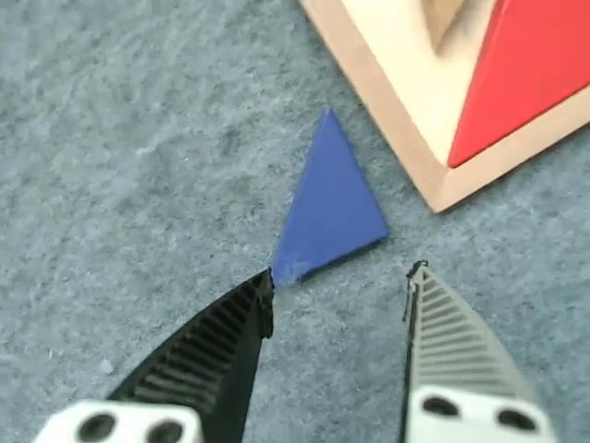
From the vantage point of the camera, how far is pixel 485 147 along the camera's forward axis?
129mm

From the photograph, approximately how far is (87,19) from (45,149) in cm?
4.7

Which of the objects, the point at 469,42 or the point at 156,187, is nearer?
the point at 469,42

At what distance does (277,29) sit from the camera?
13.3 cm

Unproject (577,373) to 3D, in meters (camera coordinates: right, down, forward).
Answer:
(0.107, 0.057, 0.157)

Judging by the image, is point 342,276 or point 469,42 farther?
point 342,276

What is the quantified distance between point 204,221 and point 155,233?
2.0 centimetres

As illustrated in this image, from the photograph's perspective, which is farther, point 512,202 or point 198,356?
point 512,202

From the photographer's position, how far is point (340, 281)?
155mm

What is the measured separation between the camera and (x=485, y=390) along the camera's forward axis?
7.8cm

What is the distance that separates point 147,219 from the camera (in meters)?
0.15

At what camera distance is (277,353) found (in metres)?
0.17

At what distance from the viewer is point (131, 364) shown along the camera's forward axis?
173 millimetres

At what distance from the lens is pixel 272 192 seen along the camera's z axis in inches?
5.82

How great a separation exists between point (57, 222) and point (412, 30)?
0.14m

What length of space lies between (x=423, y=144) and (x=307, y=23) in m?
0.05

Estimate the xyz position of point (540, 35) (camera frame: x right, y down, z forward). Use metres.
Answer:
(0.070, -0.053, 0.119)

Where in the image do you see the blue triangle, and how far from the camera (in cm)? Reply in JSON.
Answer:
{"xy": [327, 208], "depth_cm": 13.8}
